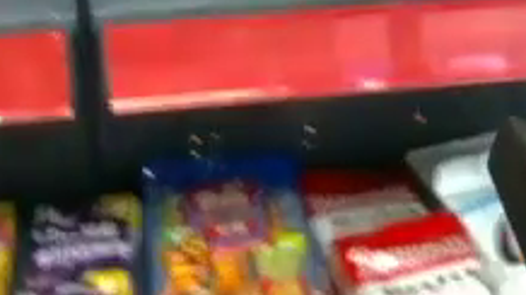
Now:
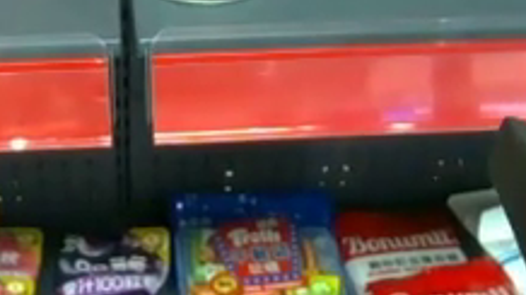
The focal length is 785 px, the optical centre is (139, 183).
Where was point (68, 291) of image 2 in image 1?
[42, 259]
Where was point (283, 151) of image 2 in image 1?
[246, 114]
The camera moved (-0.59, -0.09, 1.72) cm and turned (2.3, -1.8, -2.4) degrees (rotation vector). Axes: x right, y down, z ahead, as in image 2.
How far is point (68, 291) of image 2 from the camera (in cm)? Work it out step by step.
Match in image 1: (42, 259)
Lens distortion: small
Without the rotation = (42, 259) rotated by (-2.3, 1.8, 2.4) degrees = (63, 287)
Disparity in x = 63 - 68 = -5 px, too small to triangulate
Estimated depth ~ 74.3 cm
